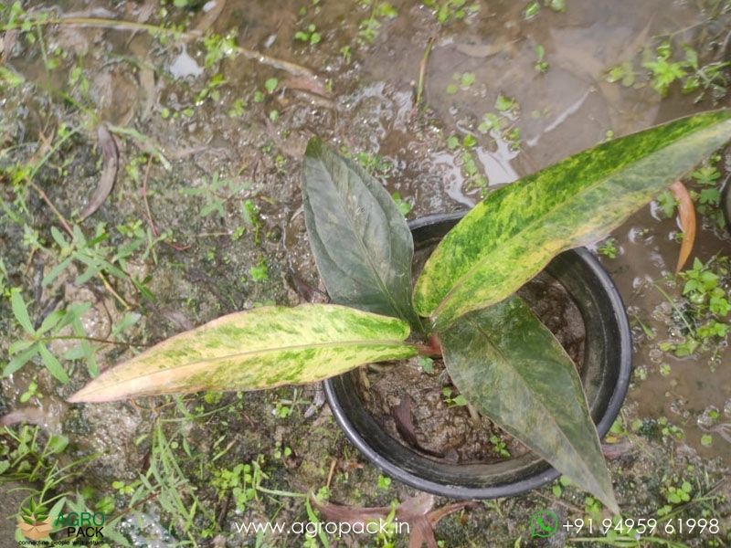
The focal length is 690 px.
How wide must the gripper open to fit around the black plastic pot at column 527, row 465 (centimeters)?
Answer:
approx. 15.7 centimeters
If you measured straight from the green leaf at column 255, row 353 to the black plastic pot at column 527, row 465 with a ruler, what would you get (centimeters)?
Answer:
approx. 16.9 centimeters
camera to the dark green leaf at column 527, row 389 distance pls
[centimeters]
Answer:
approx. 31.3 centimeters
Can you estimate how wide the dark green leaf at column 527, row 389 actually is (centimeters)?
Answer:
approx. 4.5 centimeters
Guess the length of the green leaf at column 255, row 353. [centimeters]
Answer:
approx. 14.8 centimeters
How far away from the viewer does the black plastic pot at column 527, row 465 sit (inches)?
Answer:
approx. 14.6 inches
